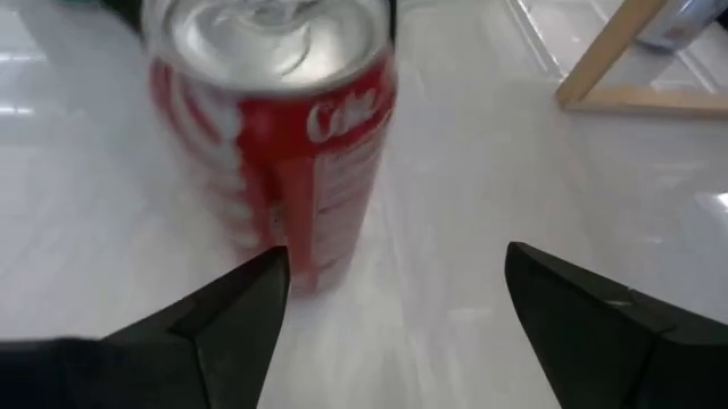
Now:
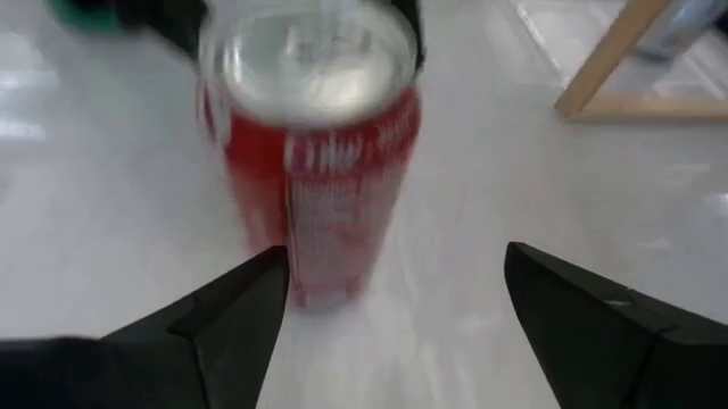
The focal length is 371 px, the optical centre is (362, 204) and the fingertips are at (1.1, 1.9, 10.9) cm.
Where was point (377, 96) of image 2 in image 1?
[346, 63]
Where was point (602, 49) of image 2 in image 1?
[604, 37]
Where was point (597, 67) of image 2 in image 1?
[600, 55]
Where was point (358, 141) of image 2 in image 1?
[329, 112]
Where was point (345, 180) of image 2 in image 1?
[315, 153]
